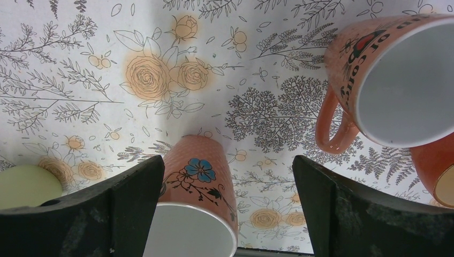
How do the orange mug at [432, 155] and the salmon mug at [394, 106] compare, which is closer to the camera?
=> the salmon mug
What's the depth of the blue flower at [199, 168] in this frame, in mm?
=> 174 mm
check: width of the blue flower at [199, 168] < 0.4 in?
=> no
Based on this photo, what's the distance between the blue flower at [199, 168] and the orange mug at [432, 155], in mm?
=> 200 mm
